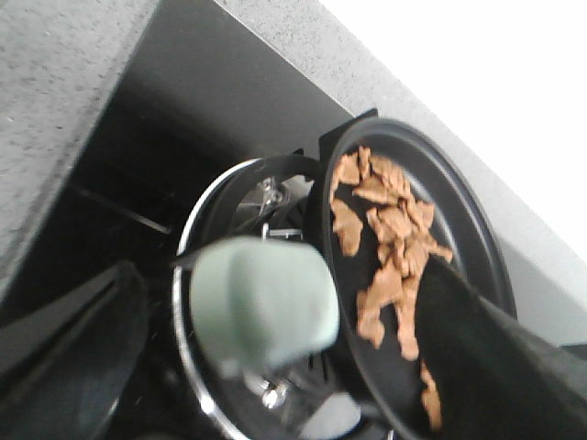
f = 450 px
If I'm looking through this camera, how far away is the meat at [390, 243]?
Answer:
The meat at [390, 243] sits about 24.2 cm away.
which of the pan at [477, 247] and the spot at pixel [136, 157] does the camera see from farther away
Answer:
The pan at [477, 247] is further.
Less than 40 cm from the camera: is that where the spot at pixel [407, 377] is? (yes/no)
Answer:
yes
If I'm looking through this camera, how far away is the spot at pixel [67, 23]?
Answer:
Its depth is about 23.8 cm.
What depth would a depth sensor at the camera report for the spot at pixel [573, 152]?
Answer:
Looks like 52.5 cm.
Is the spot at pixel [435, 250] more remote from the camera than the spot at pixel [285, 394]? (yes/no)
Answer:
yes
Give the 3D distance separating the meat at [390, 243] and the pan at [477, 247].
Answer:
8.5 cm or so.
